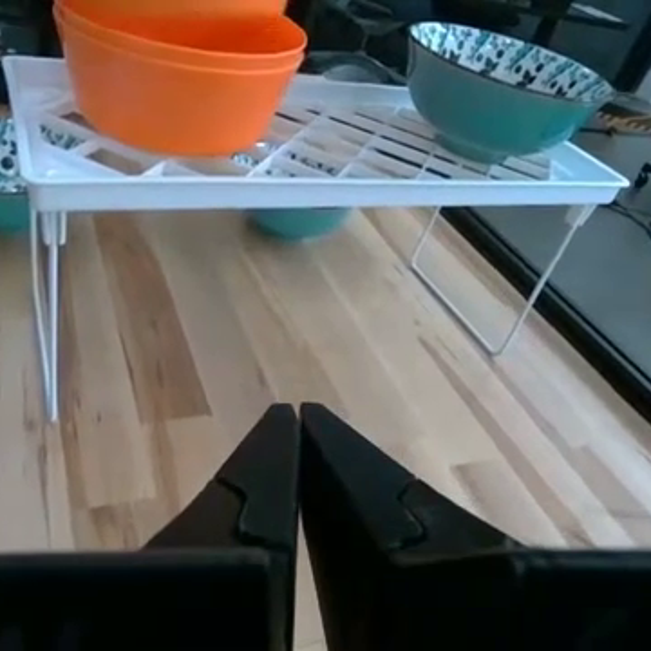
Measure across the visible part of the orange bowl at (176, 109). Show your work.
Real size ≈ 9.3 cm
Edges: (71, 76), (273, 110)
Size in pixels = sqrt((273 - 71)^2 + (110 - 76)^2) = 205 px
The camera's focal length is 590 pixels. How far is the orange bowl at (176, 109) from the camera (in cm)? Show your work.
Depth = focal length * real size / size in pixels = 590 * 9.3 / 205 = 26.8 cm
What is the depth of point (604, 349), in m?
0.469
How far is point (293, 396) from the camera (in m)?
0.381
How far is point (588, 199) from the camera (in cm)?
35.1
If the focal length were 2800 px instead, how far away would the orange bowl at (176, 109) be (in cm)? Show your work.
Depth = focal length * real size / size in pixels = 2800 * 9.3 / 205 = 127.0 cm
